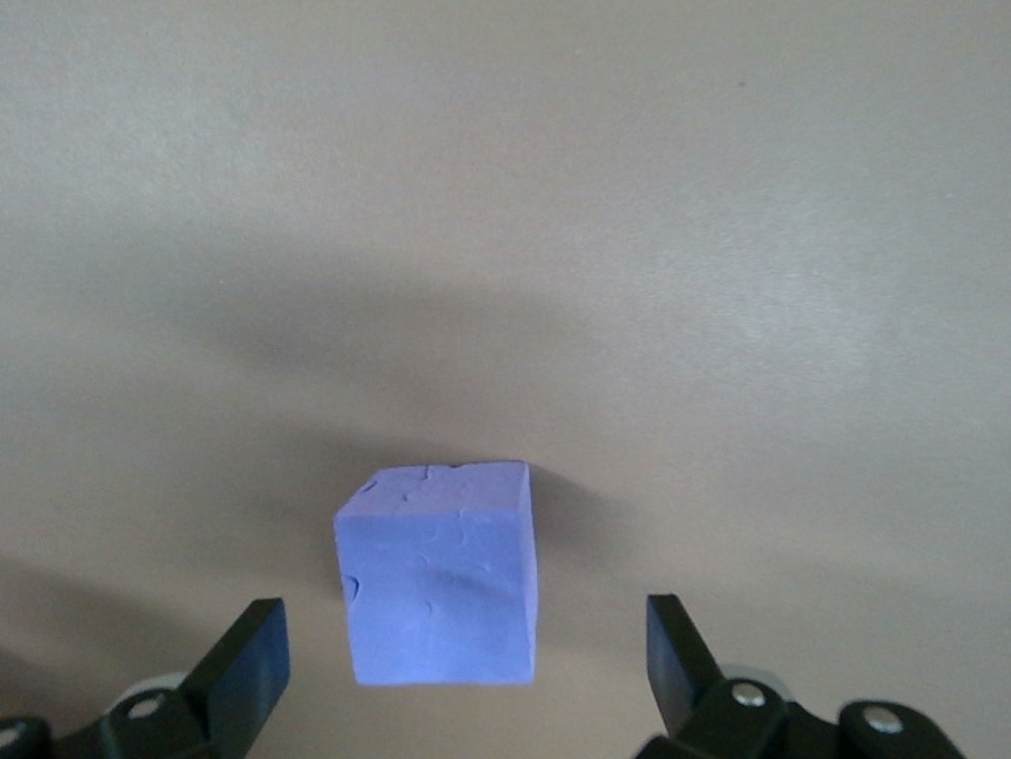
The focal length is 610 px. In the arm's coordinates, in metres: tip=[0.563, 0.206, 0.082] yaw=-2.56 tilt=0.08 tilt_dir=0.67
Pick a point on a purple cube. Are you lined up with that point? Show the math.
Purple cube: pixel (436, 554)
Where the gripper would land: (479, 566)
Gap right in the image ≈ -0.013 m
Gap up in the image ≈ 0.004 m
Image right, in the arm's axes = (cos(yaw), sin(yaw)) = (cos(-2.56), sin(-2.56)) = (-0.836, -0.549)
Image up, in the arm's axes = (-sin(yaw), cos(yaw)) = (0.549, -0.836)
Move = gap right × image right + gap up × image up = -0.013 × (-0.836, -0.549) + 0.004 × (0.549, -0.836) = (0.013, 0.004) m
Goal = tip + move = (0.563, 0.206) + (0.013, 0.004) = (0.576, 0.210) m
Distance to move = √(0.013² + 0.004²) = 0.014 m
Lined up (within 0.02 m)? 0.014 < 0.02, so yes
